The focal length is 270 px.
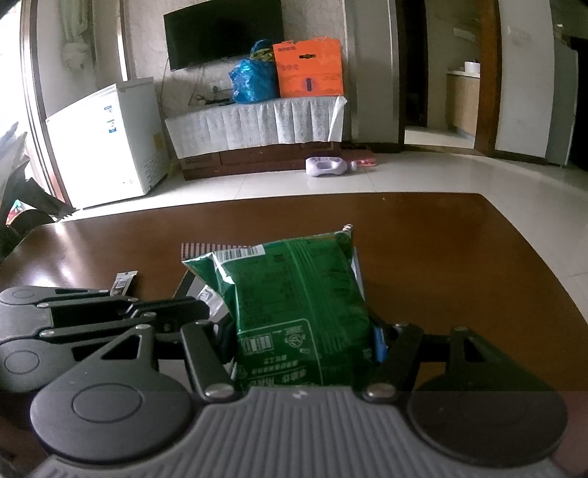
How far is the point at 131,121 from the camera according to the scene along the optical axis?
1447mm

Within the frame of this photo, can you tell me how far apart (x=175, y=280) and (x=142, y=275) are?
0.059m

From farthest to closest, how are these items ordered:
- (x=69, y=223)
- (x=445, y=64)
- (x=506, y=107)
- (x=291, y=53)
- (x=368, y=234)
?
(x=445, y=64)
(x=506, y=107)
(x=291, y=53)
(x=69, y=223)
(x=368, y=234)

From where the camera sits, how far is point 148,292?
29.7 cm

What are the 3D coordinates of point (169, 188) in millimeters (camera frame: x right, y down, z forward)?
(-935, -398, 1788)

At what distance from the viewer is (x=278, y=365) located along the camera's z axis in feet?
0.304

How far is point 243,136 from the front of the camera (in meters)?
1.645

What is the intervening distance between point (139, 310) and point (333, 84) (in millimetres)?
1631

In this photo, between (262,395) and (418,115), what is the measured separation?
136.91 inches

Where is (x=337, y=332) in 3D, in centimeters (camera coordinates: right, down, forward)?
(1.5, 3.4, 9.9)

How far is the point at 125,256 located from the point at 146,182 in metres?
1.641

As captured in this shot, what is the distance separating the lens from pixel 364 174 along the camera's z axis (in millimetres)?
1651

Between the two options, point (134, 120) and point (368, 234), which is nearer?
point (368, 234)

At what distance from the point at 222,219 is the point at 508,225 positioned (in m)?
0.466

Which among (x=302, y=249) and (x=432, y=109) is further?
(x=432, y=109)

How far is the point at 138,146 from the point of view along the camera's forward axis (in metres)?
1.570

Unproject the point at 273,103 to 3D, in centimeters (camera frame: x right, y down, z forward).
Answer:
(-15.0, -84.3, 148.8)

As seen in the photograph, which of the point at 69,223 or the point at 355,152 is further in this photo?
the point at 355,152

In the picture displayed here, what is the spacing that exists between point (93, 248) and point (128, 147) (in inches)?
57.51

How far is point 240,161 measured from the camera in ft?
5.773

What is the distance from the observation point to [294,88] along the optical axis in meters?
1.463

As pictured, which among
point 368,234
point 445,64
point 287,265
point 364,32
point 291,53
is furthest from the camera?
point 445,64

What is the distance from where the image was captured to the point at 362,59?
1.597 metres
